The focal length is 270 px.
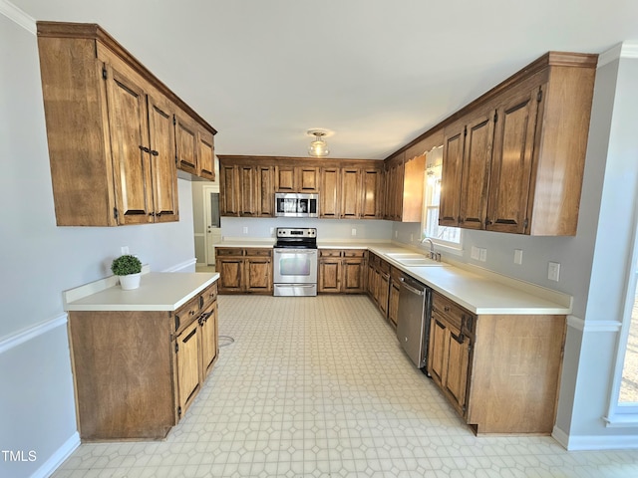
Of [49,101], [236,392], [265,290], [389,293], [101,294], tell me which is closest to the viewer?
[49,101]

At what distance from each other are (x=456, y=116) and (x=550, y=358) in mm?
2119

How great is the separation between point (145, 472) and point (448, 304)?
228 cm

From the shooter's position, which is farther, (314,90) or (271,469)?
(314,90)

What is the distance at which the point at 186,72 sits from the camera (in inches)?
74.0

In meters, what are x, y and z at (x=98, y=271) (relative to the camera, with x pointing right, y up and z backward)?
(-1.60, -0.23, -1.97)

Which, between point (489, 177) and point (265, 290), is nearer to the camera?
point (489, 177)

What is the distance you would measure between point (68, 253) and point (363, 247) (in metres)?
3.94

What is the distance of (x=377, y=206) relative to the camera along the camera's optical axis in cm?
512

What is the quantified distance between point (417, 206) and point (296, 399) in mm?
3058

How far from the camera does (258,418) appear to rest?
2008mm

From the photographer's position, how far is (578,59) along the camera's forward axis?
1.62 m

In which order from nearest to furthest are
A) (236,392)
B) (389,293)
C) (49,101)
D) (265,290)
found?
(49,101), (236,392), (389,293), (265,290)

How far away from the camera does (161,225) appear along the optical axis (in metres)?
2.83

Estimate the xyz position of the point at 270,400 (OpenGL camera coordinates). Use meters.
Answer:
(-0.39, -1.31, -2.20)

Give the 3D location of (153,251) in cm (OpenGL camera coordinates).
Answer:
(-164, -12, -269)

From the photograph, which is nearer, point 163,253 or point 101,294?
point 101,294

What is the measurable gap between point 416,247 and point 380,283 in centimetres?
80

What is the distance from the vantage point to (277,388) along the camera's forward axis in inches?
92.4

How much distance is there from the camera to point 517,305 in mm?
1833

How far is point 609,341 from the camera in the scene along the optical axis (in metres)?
1.72

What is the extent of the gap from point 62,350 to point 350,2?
2.46m

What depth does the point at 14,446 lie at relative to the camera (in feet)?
4.50
